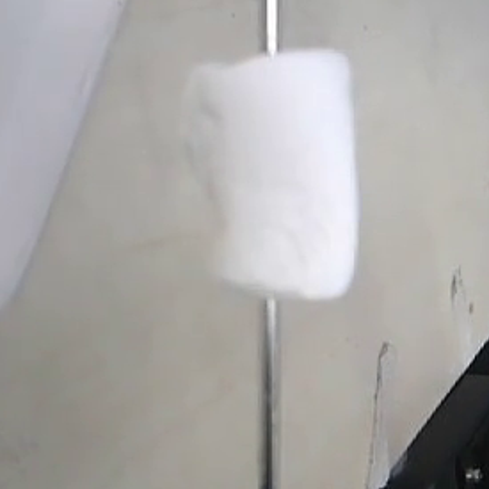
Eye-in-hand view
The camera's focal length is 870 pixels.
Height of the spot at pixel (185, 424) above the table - 0 centimetres
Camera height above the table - 16 centimetres
